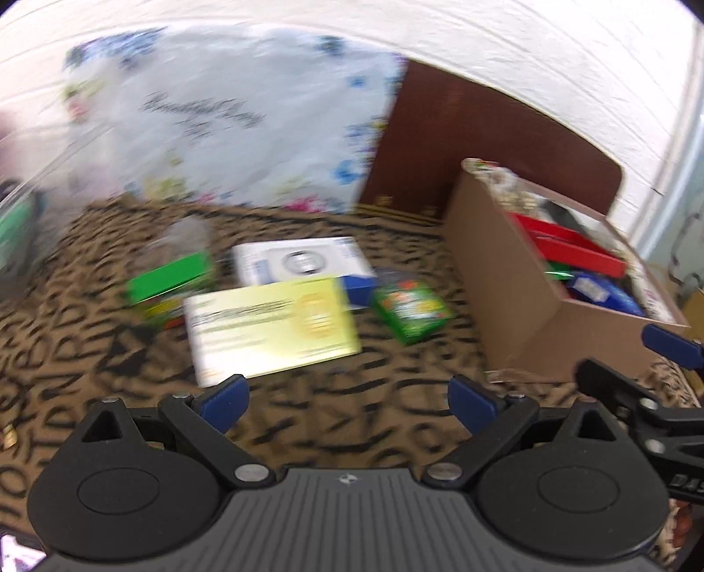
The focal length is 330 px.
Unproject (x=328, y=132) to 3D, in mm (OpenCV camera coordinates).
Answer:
(-22, -209, 376)

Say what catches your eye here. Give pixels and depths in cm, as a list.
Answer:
- floral plastic bag [228, 119]: 35.0 cm
- pale yellow box [273, 327]: 23.0 cm
- small green carton [412, 309]: 30.5 cm
- cardboard box [496, 281]: 29.8 cm
- brown board [479, 137]: 39.1 cm
- green box [169, 276]: 20.2 cm

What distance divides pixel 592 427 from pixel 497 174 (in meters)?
0.349

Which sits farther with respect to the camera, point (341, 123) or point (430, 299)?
point (341, 123)

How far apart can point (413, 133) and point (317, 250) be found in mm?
220

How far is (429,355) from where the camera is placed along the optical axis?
0.289 meters

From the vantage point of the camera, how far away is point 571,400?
0.277 m

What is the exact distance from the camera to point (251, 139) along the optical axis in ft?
1.219

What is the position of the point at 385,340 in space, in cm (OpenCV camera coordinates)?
(3.5, 3.8, 29.2)

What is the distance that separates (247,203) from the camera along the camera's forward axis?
17.06 inches

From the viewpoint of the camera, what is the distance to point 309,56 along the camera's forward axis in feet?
1.009

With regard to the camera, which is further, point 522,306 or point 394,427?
point 522,306

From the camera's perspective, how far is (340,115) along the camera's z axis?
1.189 feet

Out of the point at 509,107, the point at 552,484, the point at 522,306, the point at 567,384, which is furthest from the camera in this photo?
the point at 509,107

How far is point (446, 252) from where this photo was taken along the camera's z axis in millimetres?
422

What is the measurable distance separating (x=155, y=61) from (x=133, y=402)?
392 millimetres

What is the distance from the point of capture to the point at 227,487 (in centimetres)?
5.7

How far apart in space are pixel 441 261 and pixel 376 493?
1.229 ft
